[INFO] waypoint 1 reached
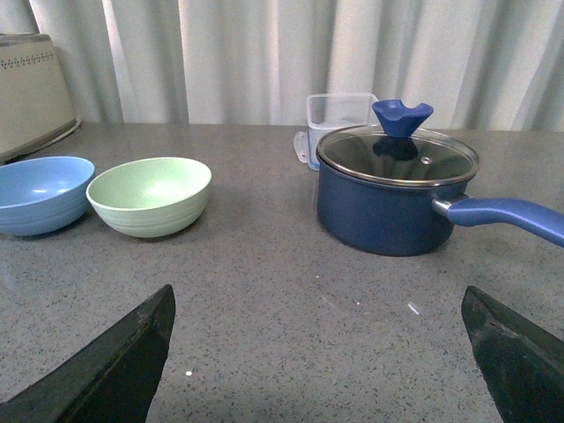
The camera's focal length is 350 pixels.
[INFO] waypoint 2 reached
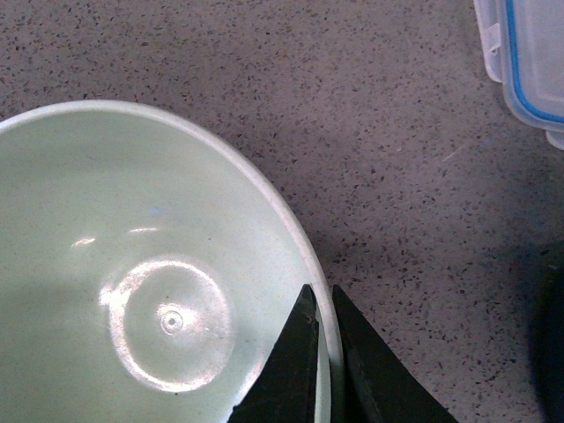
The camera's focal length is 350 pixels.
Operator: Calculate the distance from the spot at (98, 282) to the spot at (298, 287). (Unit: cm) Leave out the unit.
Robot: 8.4
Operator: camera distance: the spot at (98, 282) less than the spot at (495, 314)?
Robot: yes
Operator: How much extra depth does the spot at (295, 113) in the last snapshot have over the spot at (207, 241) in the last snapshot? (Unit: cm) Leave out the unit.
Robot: 5.2
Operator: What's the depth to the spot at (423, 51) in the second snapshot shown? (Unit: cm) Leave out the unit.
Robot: 20.8
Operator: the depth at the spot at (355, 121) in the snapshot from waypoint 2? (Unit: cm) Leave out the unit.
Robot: 18.9
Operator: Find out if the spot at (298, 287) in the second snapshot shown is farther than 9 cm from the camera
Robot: yes
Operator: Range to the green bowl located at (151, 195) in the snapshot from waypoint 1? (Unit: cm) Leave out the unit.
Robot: 45.6
